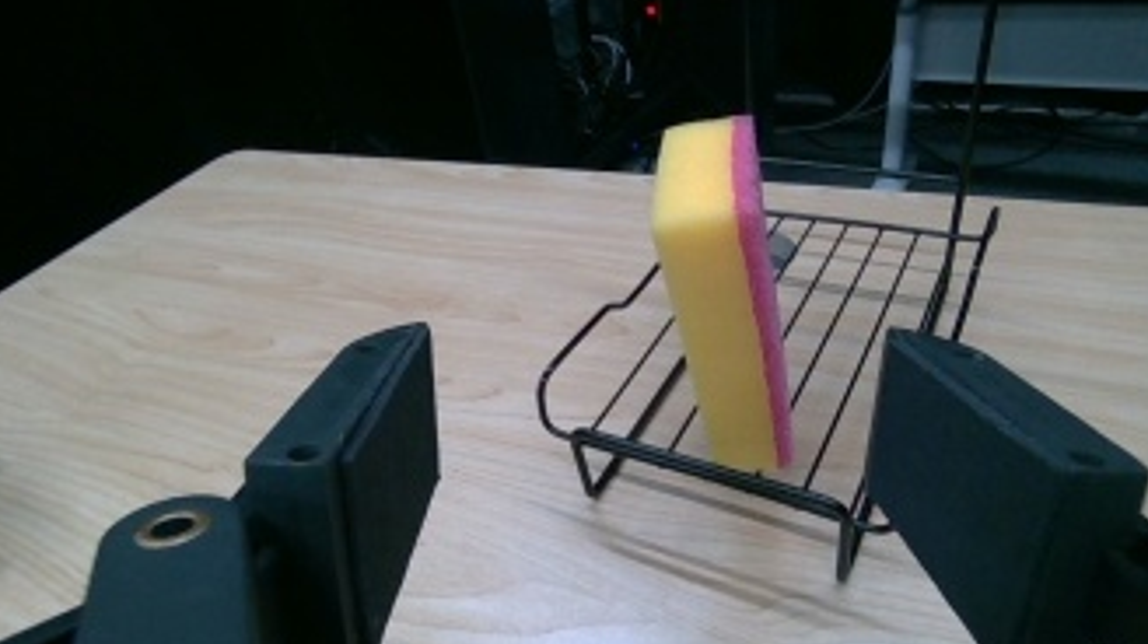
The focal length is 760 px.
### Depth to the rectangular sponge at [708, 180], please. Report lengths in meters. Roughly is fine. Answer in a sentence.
The z-distance from the camera to the rectangular sponge at [708, 180] is 0.23 m.

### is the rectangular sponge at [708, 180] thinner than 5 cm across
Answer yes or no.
Yes.

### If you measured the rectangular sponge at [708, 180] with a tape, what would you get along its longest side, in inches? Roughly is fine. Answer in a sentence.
The maximum extent of the rectangular sponge at [708, 180] is roughly 5 in.

